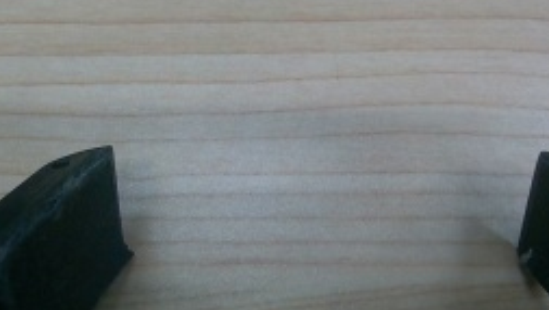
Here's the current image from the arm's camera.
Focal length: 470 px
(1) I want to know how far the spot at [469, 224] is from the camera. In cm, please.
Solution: 10.2
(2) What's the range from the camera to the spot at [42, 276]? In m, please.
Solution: 0.065
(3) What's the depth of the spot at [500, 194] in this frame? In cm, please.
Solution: 10.5
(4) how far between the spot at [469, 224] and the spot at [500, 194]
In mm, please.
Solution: 11
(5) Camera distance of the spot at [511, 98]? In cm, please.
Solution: 11.6
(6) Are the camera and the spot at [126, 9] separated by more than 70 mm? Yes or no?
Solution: Yes
